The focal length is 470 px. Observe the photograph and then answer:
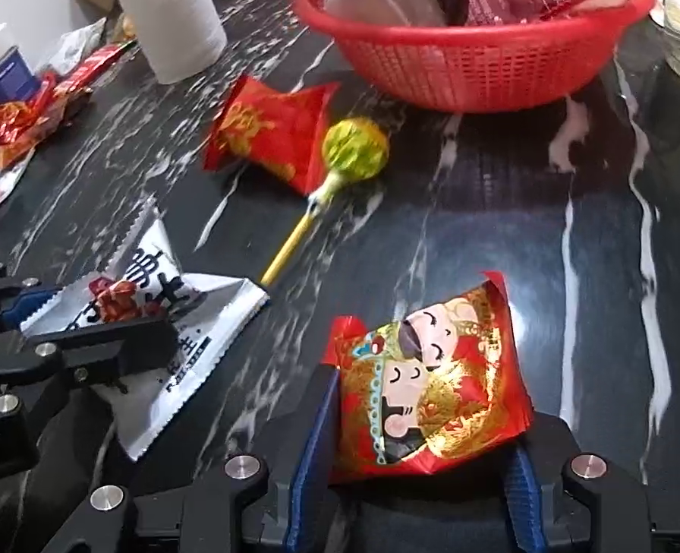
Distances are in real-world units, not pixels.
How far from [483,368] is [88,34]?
532 millimetres

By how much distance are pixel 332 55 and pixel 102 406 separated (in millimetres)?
233

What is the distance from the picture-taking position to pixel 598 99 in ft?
0.615

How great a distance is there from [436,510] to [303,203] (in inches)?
5.15

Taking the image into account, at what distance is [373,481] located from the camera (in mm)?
123

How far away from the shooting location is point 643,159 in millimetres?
160

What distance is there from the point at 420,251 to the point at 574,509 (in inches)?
4.36

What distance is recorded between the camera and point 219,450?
0.141 meters

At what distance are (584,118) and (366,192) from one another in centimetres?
10.6

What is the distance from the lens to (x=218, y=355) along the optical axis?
155 mm

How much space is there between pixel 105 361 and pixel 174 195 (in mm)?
119

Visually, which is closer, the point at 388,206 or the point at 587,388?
the point at 587,388

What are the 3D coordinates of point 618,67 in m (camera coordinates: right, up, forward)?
(0.145, 0.113, 0.199)

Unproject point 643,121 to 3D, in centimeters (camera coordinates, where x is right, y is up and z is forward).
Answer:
(13.7, 7.1, 17.2)

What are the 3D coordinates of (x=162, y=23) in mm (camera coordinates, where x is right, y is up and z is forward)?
(-132, 172, 277)

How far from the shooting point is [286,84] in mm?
261

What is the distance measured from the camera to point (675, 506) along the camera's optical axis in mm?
61

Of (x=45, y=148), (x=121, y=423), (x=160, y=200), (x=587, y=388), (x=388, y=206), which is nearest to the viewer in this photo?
(x=587, y=388)

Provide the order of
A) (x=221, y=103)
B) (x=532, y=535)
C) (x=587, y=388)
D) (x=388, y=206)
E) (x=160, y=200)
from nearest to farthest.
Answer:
(x=532, y=535), (x=587, y=388), (x=388, y=206), (x=160, y=200), (x=221, y=103)

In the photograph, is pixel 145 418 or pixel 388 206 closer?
pixel 145 418

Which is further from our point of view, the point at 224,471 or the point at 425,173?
the point at 425,173

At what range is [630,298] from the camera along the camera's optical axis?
0.426 feet

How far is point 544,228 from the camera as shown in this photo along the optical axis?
155mm
